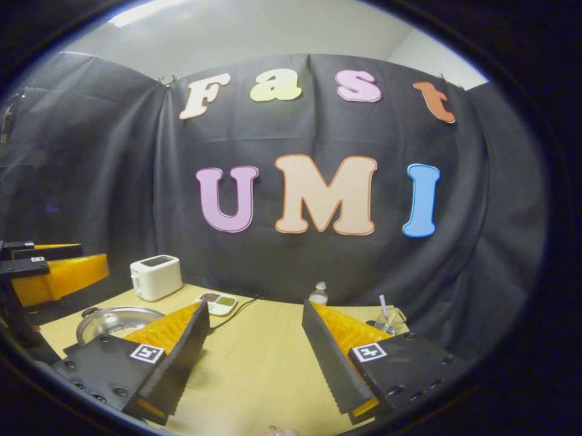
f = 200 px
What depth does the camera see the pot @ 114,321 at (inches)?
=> approx. 10.9 in
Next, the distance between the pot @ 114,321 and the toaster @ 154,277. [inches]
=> approx. 11.4 in
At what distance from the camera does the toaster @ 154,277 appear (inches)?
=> approx. 21.8 in
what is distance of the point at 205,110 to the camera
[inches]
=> approx. 29.7 in
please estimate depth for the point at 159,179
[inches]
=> approx. 31.8 in
